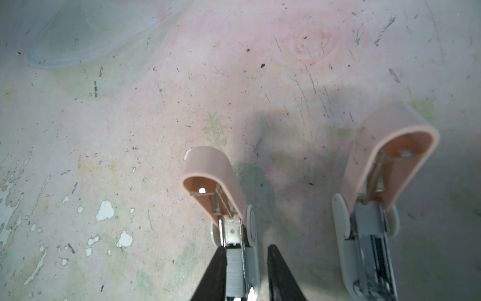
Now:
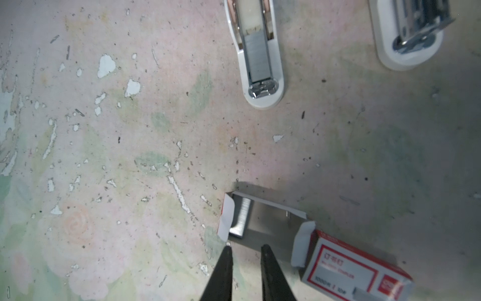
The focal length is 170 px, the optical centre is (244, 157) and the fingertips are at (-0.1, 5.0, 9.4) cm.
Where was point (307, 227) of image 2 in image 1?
out of view
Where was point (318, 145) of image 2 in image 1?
out of view
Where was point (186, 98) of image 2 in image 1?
[171, 266]
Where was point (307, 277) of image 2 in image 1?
out of view
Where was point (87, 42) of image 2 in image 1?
[93, 184]
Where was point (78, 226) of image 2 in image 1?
out of view
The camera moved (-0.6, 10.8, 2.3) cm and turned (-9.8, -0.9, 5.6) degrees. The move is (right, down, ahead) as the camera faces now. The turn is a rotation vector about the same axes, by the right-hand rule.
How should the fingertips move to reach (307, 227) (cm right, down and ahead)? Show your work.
In image 1: out of view, so can't triangulate
Estimated depth ≈ 10.2 cm
Right of the camera ≈ 3.8 cm
Down from the camera ≈ 3.9 cm
From the fingertips = (right, down, depth) - fingertips = (3.8, 3.9, 10.2) - (-0.1, 5.0, 9.4) = (3.9, -1.1, 0.8) cm
If I closed now, would that point be between the fingertips? maybe
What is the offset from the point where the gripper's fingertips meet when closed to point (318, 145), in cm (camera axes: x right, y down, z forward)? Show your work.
In image 1: out of view, so can't triangulate
Estimated depth ≈ 11.1 cm
Right of the camera = (x - centre x) * depth / focal length = (318 - 244) * 11.1 / 170 = 4.8 cm
Down from the camera = (y - centre y) * depth / focal length = (145 - 157) * 11.1 / 170 = -0.8 cm
From the fingertips = (right, down, depth) - fingertips = (4.8, -0.8, 11.1) - (-0.1, 5.0, 9.4) = (4.9, -5.8, 1.7) cm
If I closed now, would that point be between the fingertips? no
